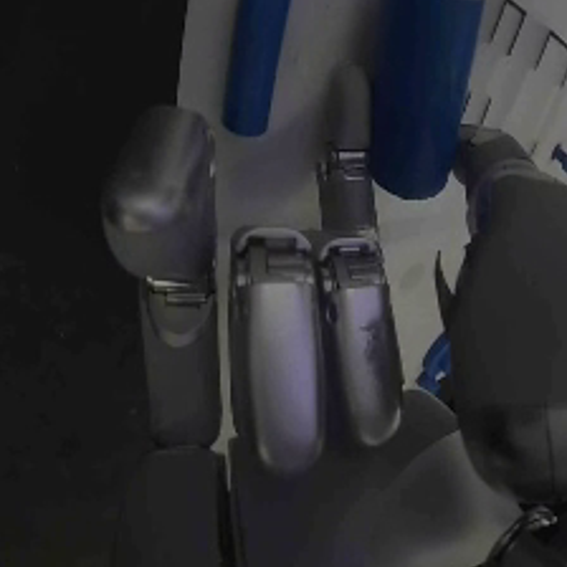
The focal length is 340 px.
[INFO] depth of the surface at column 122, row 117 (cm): 10
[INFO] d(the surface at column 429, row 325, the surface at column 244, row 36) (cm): 22
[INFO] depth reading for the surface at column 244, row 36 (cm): 8
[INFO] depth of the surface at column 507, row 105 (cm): 13
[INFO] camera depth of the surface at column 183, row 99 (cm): 10
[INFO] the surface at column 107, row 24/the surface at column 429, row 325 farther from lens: surface at column 429, row 325
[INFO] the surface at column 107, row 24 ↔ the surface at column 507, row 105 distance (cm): 17
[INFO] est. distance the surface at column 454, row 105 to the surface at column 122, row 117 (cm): 10
